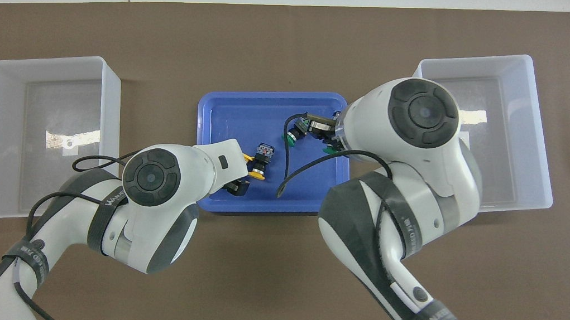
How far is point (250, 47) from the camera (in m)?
0.92
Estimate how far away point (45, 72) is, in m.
0.88
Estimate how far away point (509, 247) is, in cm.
85.6
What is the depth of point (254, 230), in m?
0.86
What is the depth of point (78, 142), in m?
0.87
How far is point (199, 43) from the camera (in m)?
0.92
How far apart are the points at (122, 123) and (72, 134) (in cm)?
11.8
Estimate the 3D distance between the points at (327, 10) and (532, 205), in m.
0.65
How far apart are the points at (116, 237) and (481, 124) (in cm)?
80.1
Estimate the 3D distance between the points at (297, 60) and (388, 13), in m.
0.25
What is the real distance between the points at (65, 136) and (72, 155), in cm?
5.3
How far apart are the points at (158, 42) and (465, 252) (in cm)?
86.2
